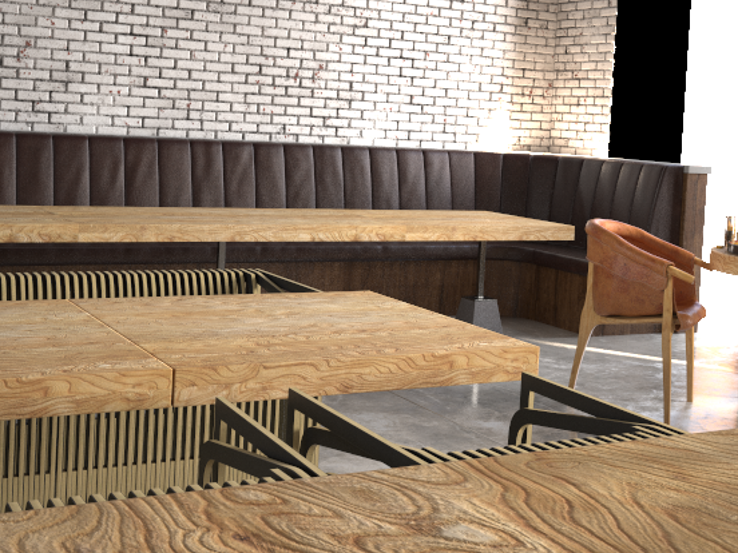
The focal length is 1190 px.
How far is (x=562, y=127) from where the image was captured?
9.48 metres

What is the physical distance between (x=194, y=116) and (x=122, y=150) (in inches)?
31.9

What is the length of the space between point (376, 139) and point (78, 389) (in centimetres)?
646

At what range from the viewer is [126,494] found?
3958mm

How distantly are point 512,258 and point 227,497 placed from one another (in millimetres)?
7450

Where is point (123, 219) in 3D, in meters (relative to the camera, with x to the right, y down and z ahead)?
(-1.24, -0.29, 6.11)

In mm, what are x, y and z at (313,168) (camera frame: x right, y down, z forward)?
(-381, -744, 8184)

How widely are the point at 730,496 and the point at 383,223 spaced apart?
5.67 m

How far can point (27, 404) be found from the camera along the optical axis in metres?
2.57

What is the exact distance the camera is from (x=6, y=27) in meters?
7.61

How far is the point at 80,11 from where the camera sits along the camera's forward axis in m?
7.80

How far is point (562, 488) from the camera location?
3.28 ft

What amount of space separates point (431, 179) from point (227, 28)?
1.80 meters

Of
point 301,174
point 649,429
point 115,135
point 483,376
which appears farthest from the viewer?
point 301,174

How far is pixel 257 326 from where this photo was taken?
328 centimetres

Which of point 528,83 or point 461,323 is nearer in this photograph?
point 461,323

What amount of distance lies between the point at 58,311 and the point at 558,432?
8.61ft

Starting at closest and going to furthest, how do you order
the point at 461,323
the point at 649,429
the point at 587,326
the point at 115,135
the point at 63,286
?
1. the point at 649,429
2. the point at 461,323
3. the point at 63,286
4. the point at 587,326
5. the point at 115,135

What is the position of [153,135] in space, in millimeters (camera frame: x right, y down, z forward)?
(-1449, -953, 8034)

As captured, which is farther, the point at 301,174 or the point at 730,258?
the point at 301,174

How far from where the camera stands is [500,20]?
365 inches

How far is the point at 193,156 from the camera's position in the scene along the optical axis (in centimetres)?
780

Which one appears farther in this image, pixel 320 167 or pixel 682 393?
pixel 320 167
